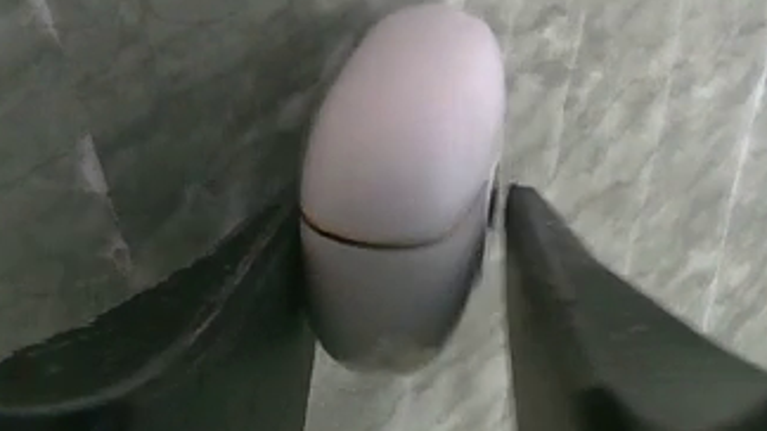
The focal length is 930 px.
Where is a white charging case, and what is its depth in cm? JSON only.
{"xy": [401, 155], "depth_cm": 11.4}
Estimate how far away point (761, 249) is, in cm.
25.9
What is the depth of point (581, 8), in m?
0.18
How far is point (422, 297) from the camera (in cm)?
11.7
